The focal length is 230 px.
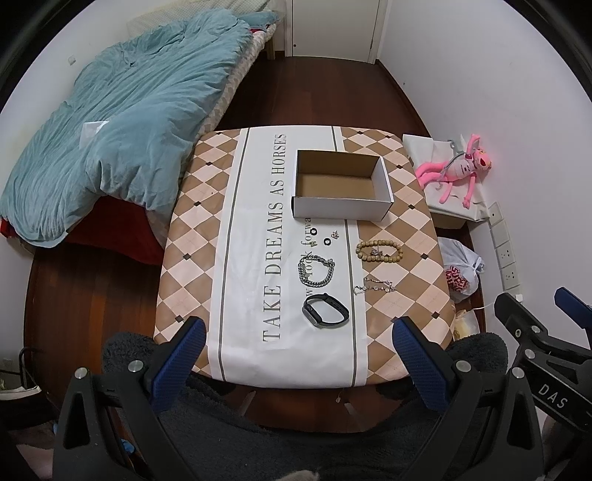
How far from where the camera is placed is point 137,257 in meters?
0.633

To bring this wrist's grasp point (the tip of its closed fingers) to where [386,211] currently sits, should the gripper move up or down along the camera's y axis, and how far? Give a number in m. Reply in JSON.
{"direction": "up", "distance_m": 0.111}

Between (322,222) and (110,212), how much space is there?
0.554 meters

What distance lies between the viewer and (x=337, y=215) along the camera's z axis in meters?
0.425

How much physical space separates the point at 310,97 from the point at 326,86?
9.60 inches

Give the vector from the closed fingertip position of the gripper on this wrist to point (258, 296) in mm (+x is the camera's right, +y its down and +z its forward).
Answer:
(-67, 41, 247)

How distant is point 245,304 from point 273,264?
0.087m

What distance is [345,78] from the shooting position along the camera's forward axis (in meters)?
1.469

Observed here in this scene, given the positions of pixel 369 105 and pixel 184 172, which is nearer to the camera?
pixel 184 172

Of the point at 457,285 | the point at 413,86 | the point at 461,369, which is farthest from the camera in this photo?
the point at 413,86

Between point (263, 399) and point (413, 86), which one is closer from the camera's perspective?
point (263, 399)

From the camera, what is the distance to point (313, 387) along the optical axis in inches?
13.27

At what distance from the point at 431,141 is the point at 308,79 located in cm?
117.6

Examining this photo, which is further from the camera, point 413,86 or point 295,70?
point 295,70

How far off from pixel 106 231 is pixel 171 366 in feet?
2.372

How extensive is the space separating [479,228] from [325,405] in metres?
0.959

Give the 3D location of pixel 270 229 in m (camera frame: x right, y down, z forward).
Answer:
(-0.051, -0.043, 0.425)

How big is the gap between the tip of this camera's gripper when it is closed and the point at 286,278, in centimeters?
26.1

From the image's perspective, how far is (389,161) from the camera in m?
0.503

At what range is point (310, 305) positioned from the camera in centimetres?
34.7

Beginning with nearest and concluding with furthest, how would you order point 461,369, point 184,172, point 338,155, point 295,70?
1. point 461,369
2. point 338,155
3. point 184,172
4. point 295,70

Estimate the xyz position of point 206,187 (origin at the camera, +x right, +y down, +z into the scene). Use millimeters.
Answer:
(-204, -145, 463)

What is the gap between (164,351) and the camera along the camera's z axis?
0.079m

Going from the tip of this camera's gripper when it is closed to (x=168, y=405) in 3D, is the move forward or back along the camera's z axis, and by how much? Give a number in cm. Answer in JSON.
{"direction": "back", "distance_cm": 6.3}

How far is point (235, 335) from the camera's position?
1.154ft

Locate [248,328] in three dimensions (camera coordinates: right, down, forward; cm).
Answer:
(-8.2, 12.7, 35.7)

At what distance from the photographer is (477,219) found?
2.434ft
